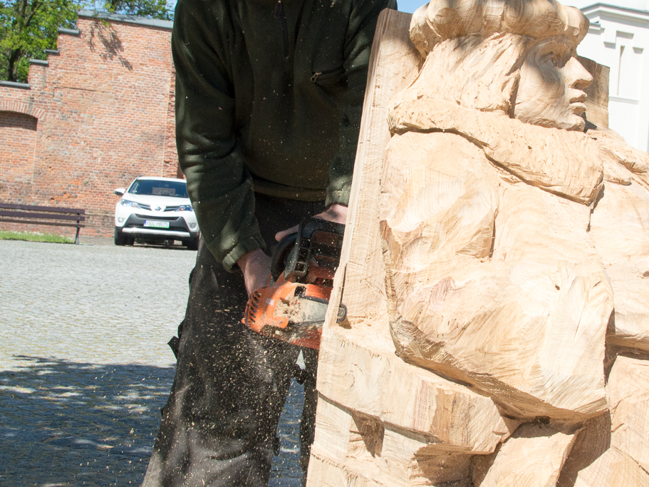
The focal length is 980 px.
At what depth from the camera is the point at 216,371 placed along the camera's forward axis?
3036 millimetres

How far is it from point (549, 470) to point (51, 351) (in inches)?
230

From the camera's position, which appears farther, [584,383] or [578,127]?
[578,127]

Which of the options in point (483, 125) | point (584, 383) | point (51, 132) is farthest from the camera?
point (51, 132)

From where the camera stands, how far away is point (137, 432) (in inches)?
195

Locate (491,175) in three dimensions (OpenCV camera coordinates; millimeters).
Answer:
(329, -135, 1909)

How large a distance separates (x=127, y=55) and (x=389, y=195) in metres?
23.3

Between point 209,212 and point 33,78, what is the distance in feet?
75.5

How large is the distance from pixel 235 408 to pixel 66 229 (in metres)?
21.3

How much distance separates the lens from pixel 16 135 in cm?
2518

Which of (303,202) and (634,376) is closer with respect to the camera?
(634,376)

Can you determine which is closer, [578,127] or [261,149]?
[578,127]

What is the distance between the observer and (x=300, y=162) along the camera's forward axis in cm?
298

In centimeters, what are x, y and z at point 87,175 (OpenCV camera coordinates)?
(-570, -165, 2466)

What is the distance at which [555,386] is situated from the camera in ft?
5.06

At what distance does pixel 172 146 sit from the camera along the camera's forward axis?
83.3 feet

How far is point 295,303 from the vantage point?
2.31 meters

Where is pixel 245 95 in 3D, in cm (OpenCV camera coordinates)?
(-23, -43, 290)

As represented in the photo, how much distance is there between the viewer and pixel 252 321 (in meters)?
2.47

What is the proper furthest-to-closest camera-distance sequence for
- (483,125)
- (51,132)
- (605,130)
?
1. (51,132)
2. (605,130)
3. (483,125)

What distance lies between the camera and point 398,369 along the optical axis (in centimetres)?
175

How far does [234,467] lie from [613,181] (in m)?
1.59

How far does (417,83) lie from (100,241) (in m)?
19.2
